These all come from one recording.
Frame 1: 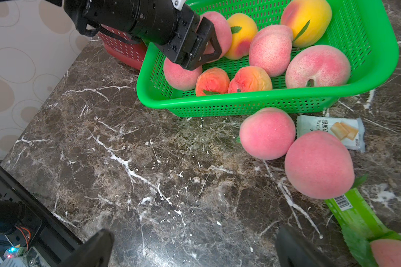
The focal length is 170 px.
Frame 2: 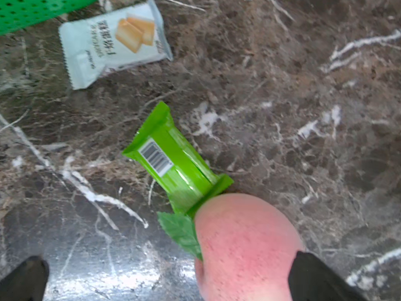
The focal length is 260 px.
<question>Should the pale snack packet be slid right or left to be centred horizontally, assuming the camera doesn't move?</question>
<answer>right</answer>
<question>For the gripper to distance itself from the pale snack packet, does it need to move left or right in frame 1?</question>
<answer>left</answer>
